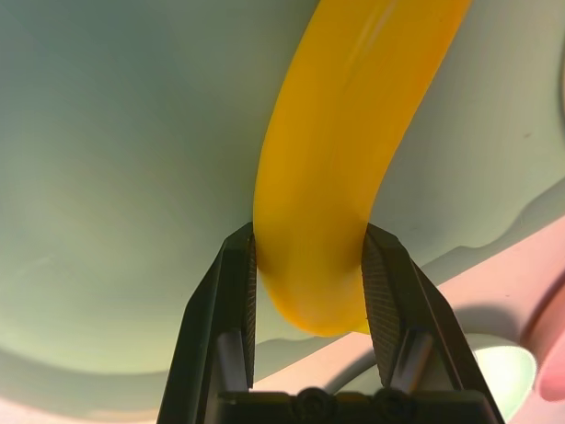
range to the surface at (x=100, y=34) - 87 mm.
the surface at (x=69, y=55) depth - 87 mm.
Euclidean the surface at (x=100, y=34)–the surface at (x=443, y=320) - 107 mm.
